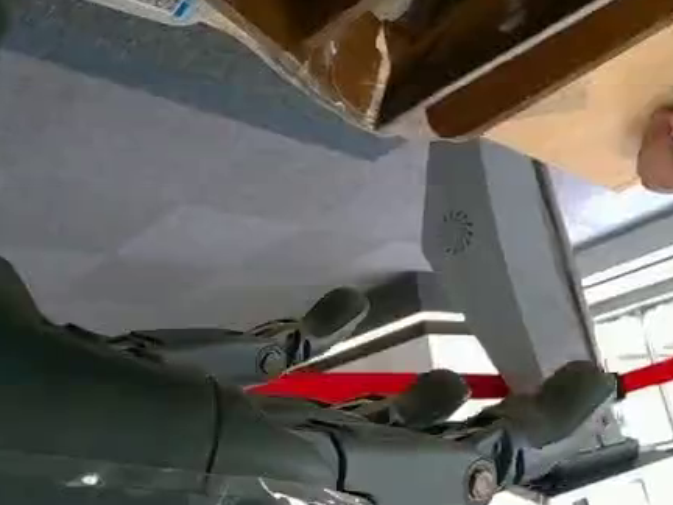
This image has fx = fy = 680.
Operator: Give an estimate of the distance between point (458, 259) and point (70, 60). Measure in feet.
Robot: 3.1 ft
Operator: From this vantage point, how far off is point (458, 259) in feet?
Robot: 4.4 ft
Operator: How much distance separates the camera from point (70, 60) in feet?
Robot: 5.1 ft
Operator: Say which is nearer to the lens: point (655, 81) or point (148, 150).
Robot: point (655, 81)
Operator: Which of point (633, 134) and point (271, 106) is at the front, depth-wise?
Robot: point (633, 134)
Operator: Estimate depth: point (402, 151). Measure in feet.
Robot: 7.1 ft
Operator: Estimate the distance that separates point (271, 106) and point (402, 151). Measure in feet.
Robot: 1.7 ft
